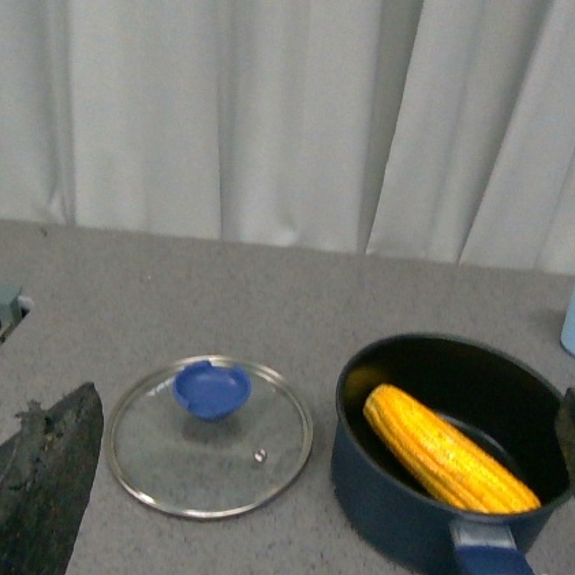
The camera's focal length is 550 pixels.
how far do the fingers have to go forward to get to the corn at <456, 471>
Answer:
Roughly 17.8 centimeters.
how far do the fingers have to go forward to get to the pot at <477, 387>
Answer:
Roughly 27.3 centimeters.
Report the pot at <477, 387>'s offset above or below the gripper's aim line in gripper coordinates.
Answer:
21.6 centimeters down.
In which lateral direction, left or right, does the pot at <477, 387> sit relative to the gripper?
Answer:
Right.
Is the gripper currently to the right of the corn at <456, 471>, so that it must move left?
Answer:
No.
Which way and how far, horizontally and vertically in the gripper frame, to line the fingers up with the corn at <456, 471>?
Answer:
11.1 centimeters to the right, 21.1 centimeters down.
